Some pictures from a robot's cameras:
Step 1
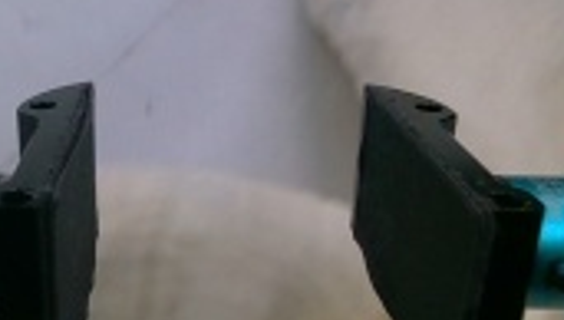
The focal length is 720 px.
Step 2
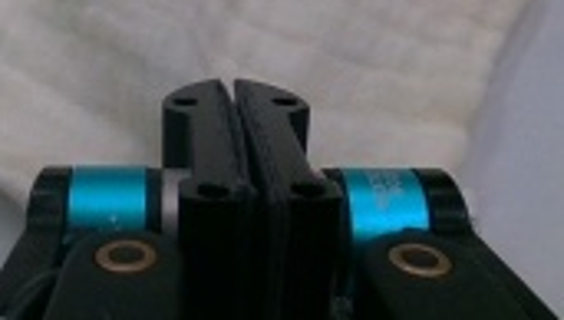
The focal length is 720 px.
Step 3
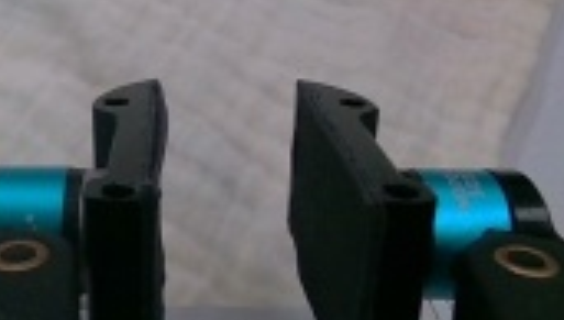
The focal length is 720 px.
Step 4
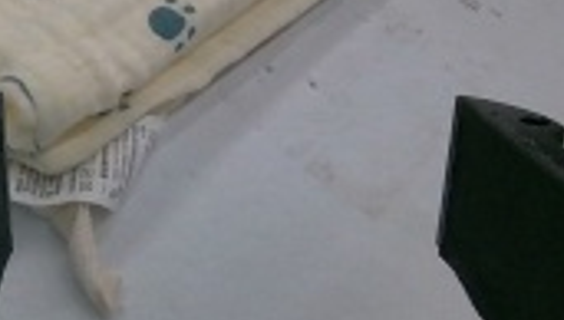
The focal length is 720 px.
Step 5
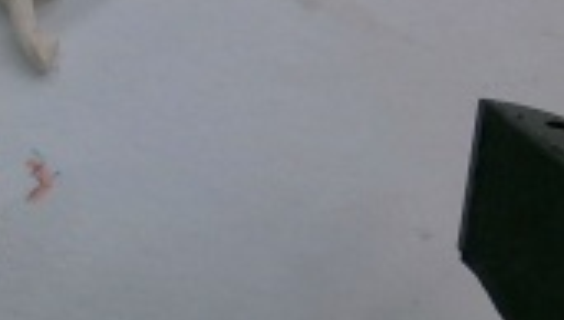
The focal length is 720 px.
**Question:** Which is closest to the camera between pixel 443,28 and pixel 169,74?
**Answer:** pixel 169,74

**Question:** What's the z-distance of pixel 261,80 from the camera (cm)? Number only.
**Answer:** 18.6

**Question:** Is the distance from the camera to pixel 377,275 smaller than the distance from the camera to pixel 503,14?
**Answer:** Yep

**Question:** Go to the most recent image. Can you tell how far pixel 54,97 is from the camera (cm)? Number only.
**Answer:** 17.1

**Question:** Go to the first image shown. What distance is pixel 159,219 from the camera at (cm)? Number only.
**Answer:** 15.1

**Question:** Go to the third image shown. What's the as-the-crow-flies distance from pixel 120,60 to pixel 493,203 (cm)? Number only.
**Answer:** 9.0

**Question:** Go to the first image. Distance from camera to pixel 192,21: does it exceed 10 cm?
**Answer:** Yep

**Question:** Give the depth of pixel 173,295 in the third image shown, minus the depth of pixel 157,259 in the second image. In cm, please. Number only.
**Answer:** 5.5

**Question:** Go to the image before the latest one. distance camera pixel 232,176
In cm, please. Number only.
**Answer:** 20.1

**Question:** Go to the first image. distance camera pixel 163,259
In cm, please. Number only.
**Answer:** 14.6

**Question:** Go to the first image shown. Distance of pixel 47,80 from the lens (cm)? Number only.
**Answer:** 16.0

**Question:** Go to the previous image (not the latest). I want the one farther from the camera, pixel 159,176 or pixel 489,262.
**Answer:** pixel 159,176

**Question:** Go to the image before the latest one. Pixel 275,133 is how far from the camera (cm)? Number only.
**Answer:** 21.2

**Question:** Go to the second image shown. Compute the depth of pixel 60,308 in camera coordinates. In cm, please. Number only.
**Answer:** 6.3

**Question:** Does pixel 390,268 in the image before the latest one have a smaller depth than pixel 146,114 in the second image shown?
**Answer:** Nope

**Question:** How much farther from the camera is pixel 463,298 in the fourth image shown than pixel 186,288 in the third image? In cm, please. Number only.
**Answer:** 6.8

